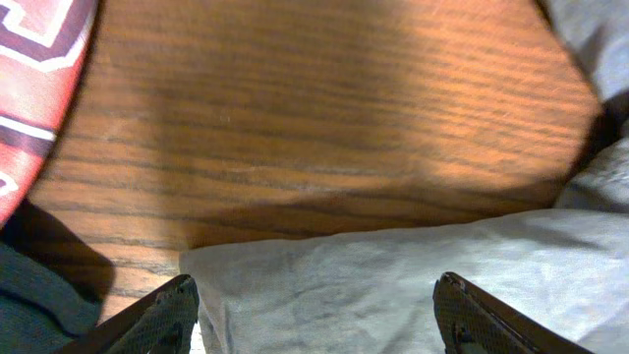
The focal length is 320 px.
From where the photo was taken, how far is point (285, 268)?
13.3 centimetres

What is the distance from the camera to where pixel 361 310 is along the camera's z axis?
13.9cm

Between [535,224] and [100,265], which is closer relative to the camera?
[100,265]

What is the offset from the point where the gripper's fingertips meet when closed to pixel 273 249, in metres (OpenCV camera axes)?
(-0.018, -0.003, 0.041)

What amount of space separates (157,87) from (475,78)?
142 mm

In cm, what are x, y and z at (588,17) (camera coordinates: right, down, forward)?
(13.6, -8.1, 15.9)

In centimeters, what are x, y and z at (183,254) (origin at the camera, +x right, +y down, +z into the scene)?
(-5.7, 3.2, 13.5)

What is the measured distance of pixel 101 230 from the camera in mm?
129

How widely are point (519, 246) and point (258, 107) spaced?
0.436 feet

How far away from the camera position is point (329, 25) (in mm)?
138

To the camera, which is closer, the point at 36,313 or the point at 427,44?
the point at 36,313

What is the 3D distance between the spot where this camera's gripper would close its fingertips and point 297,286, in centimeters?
4.1

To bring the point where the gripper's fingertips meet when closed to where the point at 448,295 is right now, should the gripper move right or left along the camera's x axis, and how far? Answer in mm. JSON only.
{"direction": "right", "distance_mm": 36}

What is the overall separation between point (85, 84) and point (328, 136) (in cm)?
9.9

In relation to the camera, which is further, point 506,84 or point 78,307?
point 506,84

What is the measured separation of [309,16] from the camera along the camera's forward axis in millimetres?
137

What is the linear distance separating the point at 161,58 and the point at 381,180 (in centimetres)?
10.7

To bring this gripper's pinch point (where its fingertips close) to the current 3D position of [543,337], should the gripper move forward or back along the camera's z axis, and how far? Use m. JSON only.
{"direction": "back", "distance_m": 0.038}

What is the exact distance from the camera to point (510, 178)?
6.24 inches

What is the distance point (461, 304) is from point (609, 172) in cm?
14.1

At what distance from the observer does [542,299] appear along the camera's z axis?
153mm

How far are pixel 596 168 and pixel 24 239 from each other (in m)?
0.262

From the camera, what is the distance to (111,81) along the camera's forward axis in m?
0.125

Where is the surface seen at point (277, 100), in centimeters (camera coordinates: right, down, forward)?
(-1.7, -3.3, 13.7)

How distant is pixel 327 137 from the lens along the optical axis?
0.142 m
